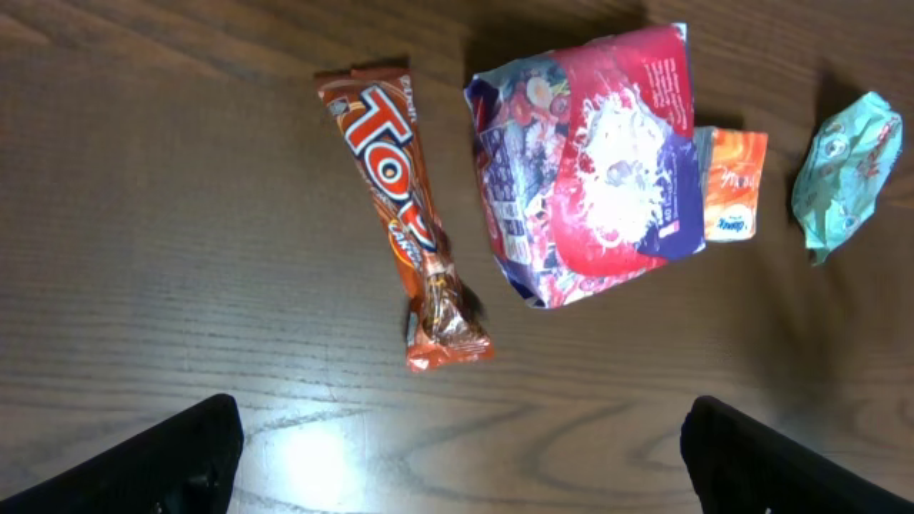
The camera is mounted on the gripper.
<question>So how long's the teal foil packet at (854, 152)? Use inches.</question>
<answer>4.5</answer>
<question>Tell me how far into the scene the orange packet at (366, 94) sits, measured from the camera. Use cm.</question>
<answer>23.4</answer>
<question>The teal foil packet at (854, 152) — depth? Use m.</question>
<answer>0.334</answer>
